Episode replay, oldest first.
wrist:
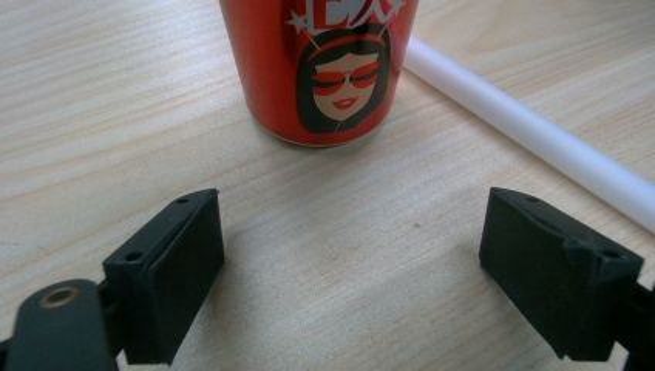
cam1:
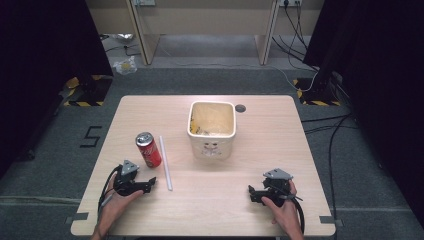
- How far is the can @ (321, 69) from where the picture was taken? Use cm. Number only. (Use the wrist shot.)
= 8.9
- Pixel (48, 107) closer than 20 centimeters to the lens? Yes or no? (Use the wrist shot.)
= yes
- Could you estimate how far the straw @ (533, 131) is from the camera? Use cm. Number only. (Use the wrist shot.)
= 12.2
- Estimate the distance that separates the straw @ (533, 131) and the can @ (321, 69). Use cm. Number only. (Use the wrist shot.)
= 8.4
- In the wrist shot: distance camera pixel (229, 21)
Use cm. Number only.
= 8.8
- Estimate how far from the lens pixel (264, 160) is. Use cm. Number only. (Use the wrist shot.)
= 12.0
